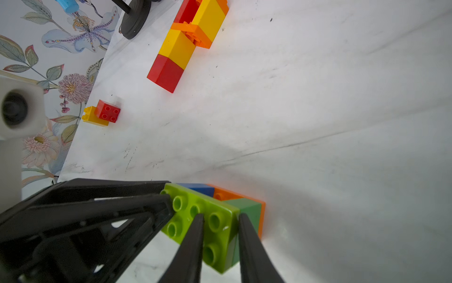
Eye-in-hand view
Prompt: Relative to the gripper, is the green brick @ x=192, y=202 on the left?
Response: Yes.

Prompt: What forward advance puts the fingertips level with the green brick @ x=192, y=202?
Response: 10 mm.

